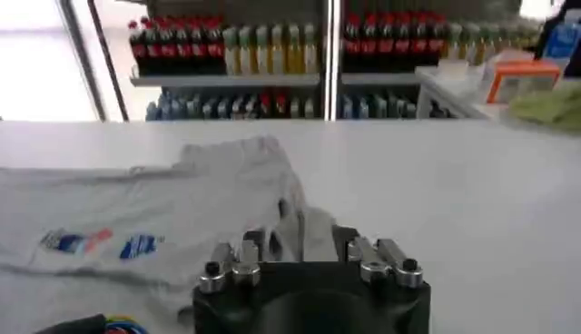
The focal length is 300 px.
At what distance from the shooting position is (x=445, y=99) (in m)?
0.94

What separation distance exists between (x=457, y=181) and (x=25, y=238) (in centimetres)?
61.5

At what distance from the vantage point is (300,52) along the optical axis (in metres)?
1.32

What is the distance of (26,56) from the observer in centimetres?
201.8

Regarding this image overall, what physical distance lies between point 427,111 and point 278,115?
0.68 meters

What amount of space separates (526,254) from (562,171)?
0.27 metres

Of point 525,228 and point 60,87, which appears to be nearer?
point 525,228

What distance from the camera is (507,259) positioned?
33.9cm

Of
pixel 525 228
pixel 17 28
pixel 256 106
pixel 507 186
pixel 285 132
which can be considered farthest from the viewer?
pixel 17 28

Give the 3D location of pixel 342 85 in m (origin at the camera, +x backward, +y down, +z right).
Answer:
(-1.511, -0.437, 0.245)

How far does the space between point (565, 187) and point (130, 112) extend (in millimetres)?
2354

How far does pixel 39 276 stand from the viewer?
321 mm

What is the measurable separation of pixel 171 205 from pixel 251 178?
128 millimetres

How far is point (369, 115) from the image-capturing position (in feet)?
4.81

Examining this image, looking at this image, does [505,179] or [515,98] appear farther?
[515,98]

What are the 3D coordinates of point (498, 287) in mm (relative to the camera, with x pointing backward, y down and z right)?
(-306, 118, 211)

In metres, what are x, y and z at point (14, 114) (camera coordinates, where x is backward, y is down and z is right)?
(-2.222, -0.432, -2.088)

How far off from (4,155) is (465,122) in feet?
3.35

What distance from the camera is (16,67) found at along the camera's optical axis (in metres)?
2.06

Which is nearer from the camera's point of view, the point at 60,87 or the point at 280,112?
the point at 280,112

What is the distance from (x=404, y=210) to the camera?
1.382 ft

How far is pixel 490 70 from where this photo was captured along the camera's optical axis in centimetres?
79.4

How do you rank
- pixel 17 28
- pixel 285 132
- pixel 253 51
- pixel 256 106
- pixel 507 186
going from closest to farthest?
1. pixel 507 186
2. pixel 285 132
3. pixel 253 51
4. pixel 256 106
5. pixel 17 28
